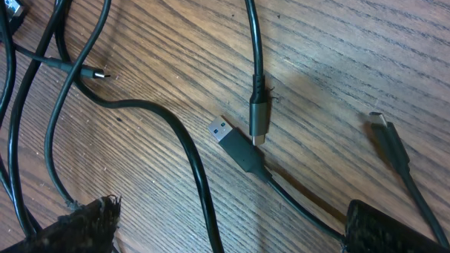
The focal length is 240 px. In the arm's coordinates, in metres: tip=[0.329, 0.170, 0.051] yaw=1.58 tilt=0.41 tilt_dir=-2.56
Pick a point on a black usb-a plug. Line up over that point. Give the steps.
Black usb-a plug: at (239, 148)
Where the gripper would land: (255, 173)
Gap right in the picture ≈ -0.010 m
Gap up in the picture ≈ 0.014 m
Picture right, in the arm's axes = (cos(yaw), sin(yaw)) = (cos(1.58), sin(1.58)) = (-0.009, 1.000)
Picture up, in the arm's axes = (-sin(yaw), cos(yaw)) = (-1.000, -0.009)
Move = gap right * picture right + gap up * picture up = -0.010 * (-0.009, 1.000) + 0.014 * (-1.000, -0.009) = (-0.014, -0.010) m
Target = tip + move = (0.329, 0.170) + (-0.014, -0.010) = (0.315, 0.160) m
Length of the move = sqrt((-0.014)^2 + (-0.010)^2) = 0.017 m
Already lined up (within 0.02 m)? 0.017 < 0.02, so yes
